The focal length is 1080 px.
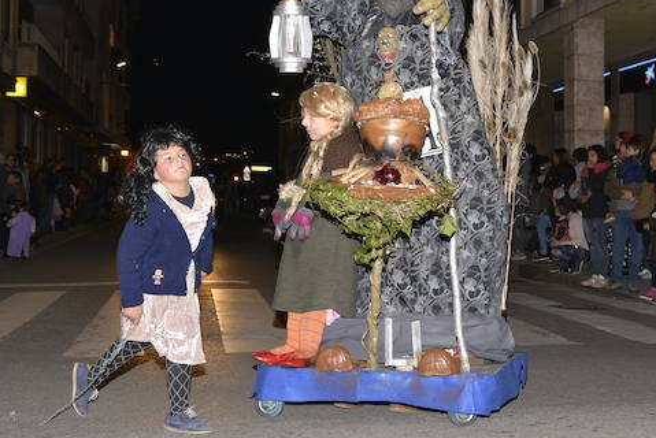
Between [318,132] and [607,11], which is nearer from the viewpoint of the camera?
[318,132]

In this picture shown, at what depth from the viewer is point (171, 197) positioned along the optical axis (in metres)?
5.56

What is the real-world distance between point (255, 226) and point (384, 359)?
28.7 metres

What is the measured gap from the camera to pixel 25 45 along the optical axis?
34.9 m

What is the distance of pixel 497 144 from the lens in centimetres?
666

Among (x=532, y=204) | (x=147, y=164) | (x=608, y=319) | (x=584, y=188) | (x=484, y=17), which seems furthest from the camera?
(x=532, y=204)

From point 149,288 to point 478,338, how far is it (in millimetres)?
1779

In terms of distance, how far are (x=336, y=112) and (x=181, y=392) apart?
1.66 meters

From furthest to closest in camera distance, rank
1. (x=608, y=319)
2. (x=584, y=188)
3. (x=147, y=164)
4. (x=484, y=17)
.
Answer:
(x=584, y=188) > (x=608, y=319) > (x=484, y=17) > (x=147, y=164)

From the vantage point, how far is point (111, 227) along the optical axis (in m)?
34.8

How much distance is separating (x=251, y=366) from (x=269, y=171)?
219ft

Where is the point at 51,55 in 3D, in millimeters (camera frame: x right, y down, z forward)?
(-10331, -6136, 40716)

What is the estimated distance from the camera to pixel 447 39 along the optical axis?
5.79 metres

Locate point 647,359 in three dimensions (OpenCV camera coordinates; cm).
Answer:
(233, 102, 783)

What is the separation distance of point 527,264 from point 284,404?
1248 centimetres

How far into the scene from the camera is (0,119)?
117ft

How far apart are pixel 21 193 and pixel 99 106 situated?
4376 centimetres

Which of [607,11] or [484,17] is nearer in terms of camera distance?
[484,17]

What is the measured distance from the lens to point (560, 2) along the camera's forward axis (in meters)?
22.7

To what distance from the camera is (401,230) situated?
5339 mm

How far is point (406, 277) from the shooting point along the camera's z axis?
5.98 metres

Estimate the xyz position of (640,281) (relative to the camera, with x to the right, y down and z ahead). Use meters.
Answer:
(4.24, 0.85, 14.52)

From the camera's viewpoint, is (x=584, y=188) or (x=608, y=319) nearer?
(x=608, y=319)
